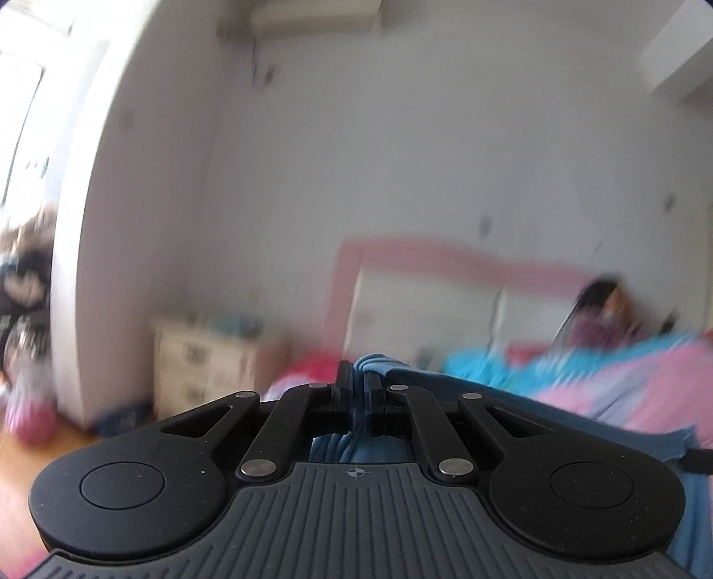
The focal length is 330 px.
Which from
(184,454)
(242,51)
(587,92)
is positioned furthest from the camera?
(242,51)

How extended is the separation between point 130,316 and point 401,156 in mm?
1454

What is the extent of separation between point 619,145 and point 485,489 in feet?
6.387

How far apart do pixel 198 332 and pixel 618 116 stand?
93.00 inches

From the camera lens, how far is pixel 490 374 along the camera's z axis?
2.892 feet

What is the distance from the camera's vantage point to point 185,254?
1610 mm

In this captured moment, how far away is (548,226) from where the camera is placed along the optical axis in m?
1.332

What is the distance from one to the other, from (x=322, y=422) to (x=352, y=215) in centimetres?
144.8

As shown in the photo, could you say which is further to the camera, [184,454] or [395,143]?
[395,143]

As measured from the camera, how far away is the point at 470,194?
1392 mm

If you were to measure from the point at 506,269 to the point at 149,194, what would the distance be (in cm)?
163.7

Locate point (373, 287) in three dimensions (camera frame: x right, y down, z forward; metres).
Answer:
(0.064, -0.012, 1.422)

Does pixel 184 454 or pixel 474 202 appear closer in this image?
pixel 184 454

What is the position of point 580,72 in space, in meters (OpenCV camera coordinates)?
(1.213, -1.191, 1.225)

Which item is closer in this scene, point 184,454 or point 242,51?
point 184,454

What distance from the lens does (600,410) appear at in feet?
1.597

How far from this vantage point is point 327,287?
5.011 feet

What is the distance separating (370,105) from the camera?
1445 mm

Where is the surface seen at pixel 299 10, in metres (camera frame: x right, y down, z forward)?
(-0.314, -1.515, 1.313)

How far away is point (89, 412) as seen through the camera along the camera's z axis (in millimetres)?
1053

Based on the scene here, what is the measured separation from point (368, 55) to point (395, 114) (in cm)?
40.6

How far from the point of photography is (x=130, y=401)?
4.264 ft

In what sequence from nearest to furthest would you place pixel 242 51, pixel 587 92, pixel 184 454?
1. pixel 184 454
2. pixel 587 92
3. pixel 242 51
